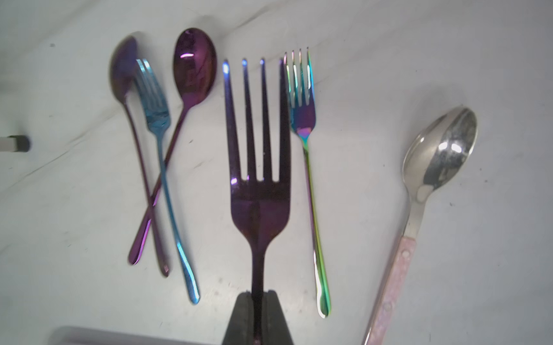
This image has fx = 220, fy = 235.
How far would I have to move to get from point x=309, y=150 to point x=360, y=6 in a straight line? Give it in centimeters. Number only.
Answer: 11.4
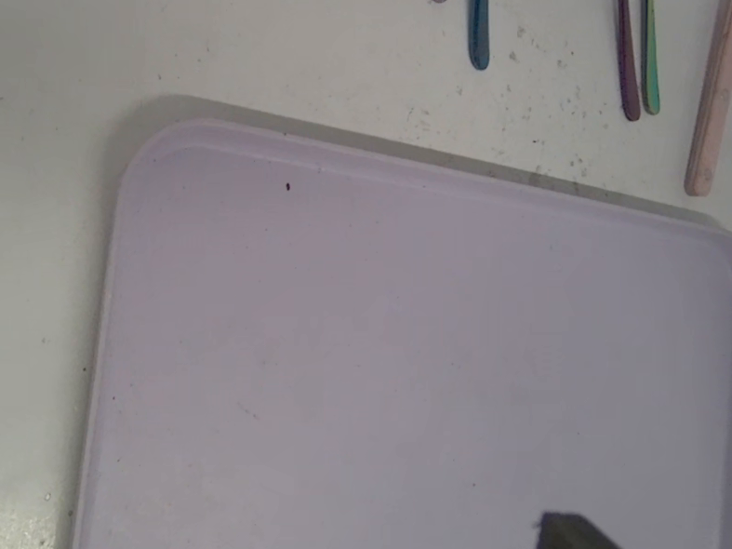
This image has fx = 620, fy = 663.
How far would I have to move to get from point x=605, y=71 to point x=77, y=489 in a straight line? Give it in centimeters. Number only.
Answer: 33.5
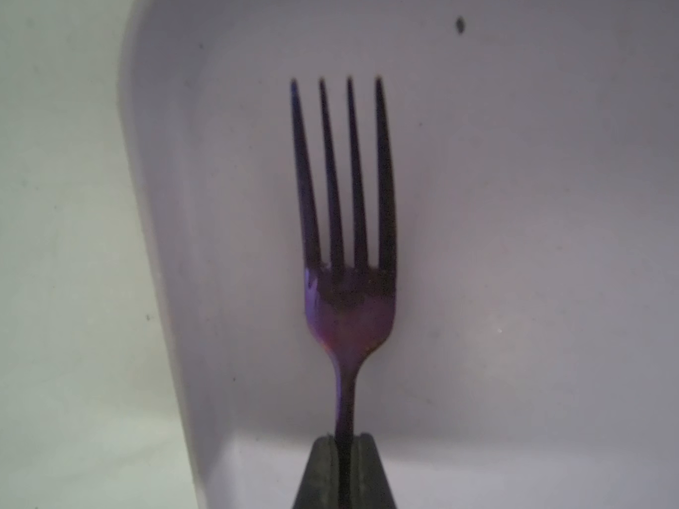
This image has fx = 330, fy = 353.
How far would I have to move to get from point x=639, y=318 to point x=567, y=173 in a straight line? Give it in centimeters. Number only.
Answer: 4.2
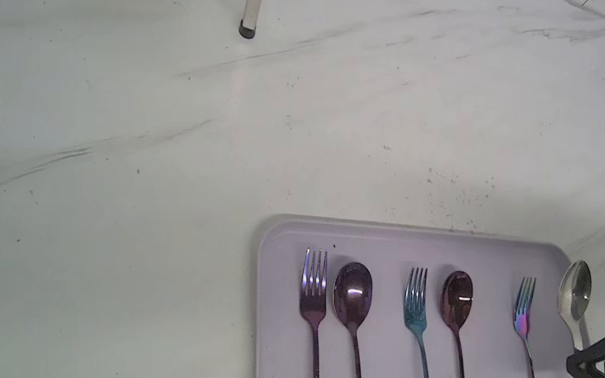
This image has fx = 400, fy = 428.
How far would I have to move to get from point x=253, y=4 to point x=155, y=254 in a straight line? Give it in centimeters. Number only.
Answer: 22.8
